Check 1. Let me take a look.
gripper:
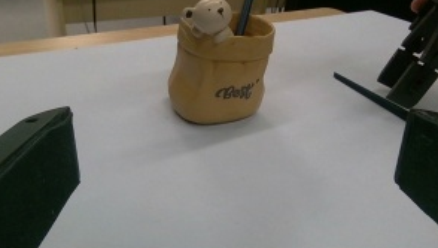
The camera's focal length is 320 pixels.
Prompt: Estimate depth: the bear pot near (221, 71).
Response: About 24.5 centimetres

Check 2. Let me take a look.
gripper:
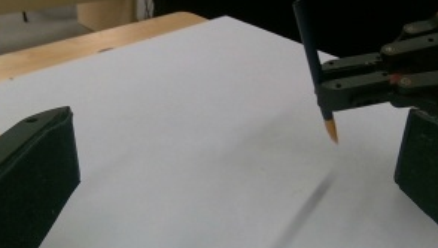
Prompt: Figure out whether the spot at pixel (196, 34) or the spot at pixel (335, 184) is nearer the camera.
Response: The spot at pixel (335, 184)

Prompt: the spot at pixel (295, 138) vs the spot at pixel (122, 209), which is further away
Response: The spot at pixel (295, 138)

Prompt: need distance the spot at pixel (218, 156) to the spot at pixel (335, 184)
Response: About 10.3 centimetres

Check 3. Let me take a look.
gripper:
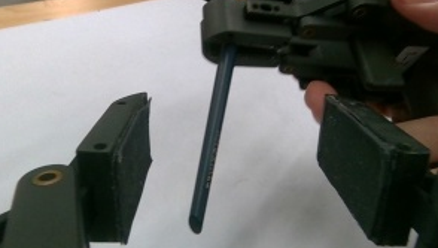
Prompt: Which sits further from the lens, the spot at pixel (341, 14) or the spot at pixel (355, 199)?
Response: The spot at pixel (341, 14)

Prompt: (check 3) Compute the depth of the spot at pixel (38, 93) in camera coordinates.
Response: About 26.2 centimetres

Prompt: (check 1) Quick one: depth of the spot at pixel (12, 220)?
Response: About 6.2 centimetres

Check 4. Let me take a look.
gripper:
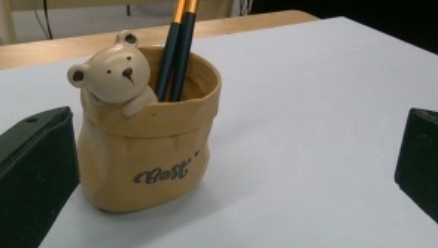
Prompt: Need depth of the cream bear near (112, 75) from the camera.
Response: About 13.2 centimetres

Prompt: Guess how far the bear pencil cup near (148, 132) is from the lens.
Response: About 15.8 centimetres

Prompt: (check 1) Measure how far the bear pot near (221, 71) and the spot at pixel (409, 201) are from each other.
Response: About 15.8 centimetres

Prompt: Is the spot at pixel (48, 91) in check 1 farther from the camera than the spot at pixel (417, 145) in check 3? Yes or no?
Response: Yes

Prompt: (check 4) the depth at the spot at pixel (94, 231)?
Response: About 18.0 centimetres

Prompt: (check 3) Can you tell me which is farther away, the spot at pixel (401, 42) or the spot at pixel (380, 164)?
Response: The spot at pixel (401, 42)

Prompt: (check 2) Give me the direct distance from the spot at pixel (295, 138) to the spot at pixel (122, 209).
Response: About 18.1 centimetres

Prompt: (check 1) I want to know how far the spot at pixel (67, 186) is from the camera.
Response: About 8.5 centimetres

